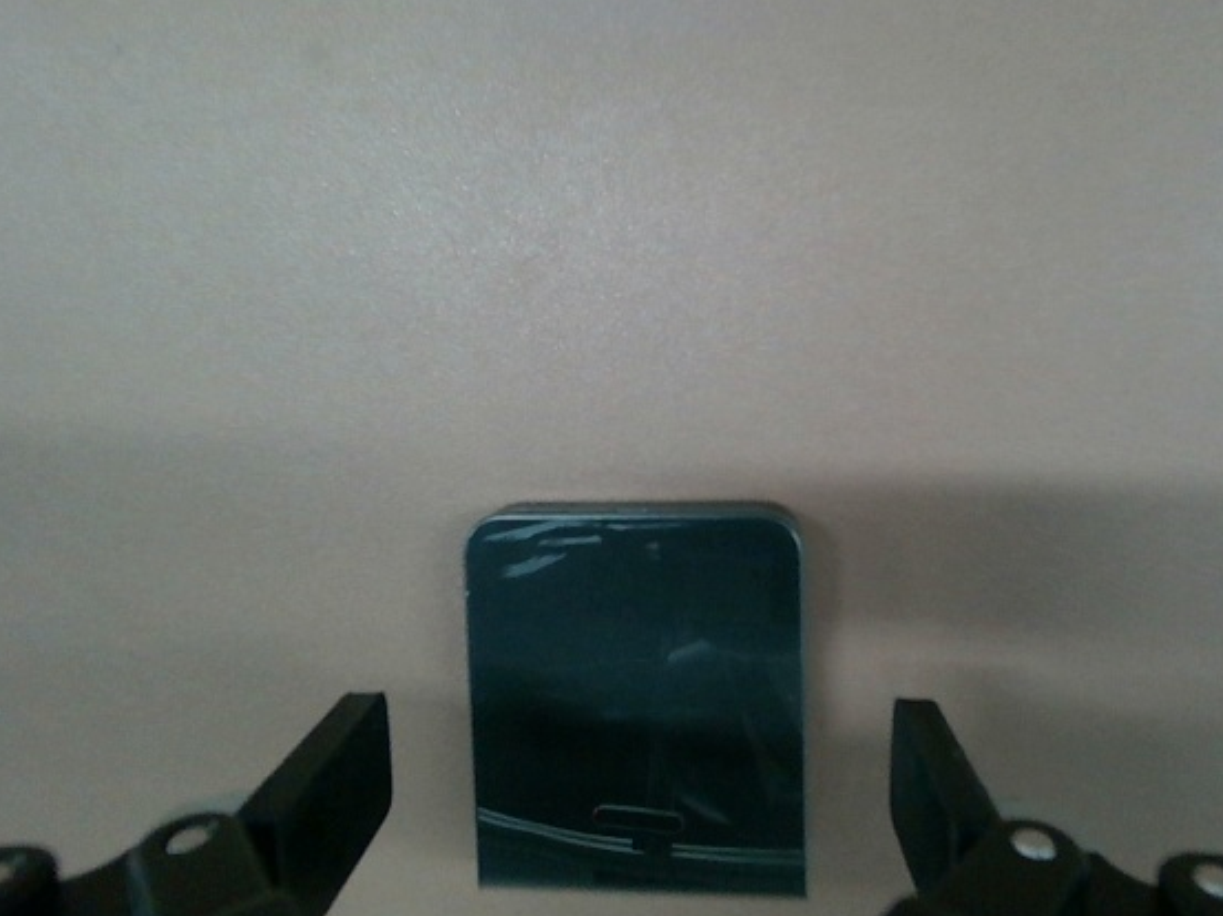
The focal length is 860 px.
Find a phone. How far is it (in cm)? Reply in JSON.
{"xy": [633, 627], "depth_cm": 17.8}
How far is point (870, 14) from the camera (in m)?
0.18
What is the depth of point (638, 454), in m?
0.19
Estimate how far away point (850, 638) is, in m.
0.19
